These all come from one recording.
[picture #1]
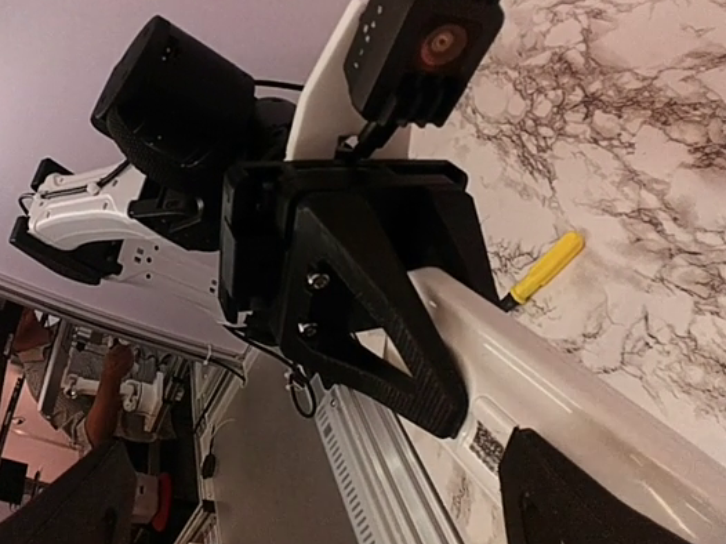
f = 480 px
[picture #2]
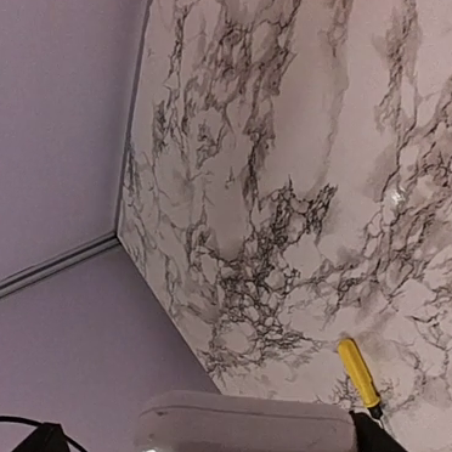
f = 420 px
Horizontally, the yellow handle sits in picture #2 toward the right.
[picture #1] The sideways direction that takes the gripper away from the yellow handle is left.
